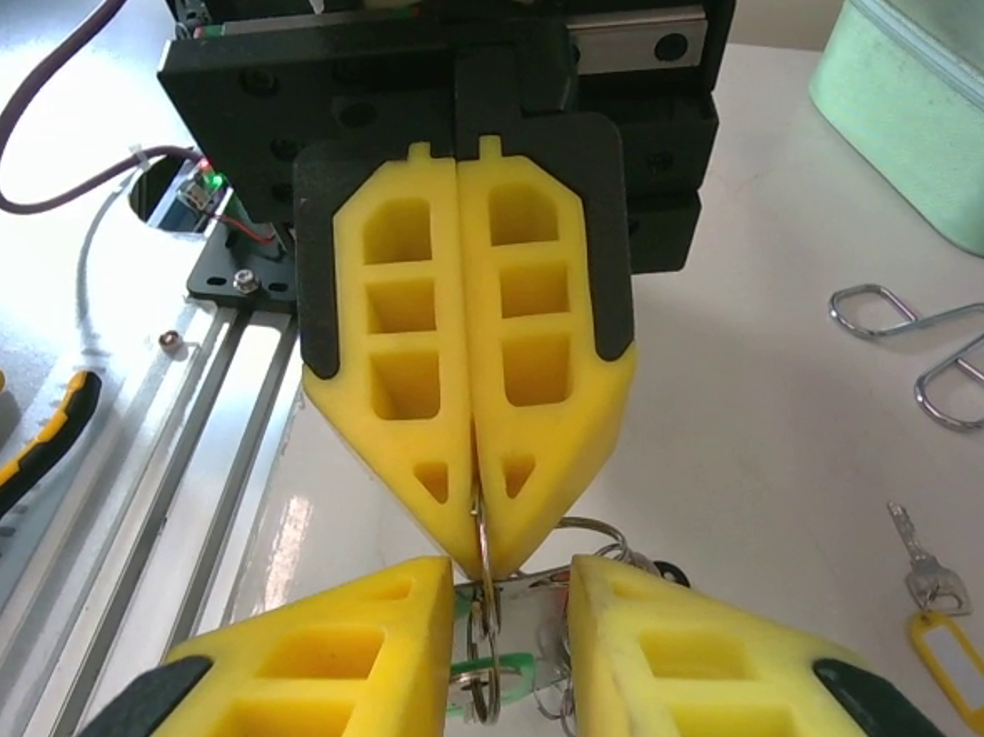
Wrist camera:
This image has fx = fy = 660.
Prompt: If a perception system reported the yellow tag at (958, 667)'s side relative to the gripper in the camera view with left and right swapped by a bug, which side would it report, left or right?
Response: left

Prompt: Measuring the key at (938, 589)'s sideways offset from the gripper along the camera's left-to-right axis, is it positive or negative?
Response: positive

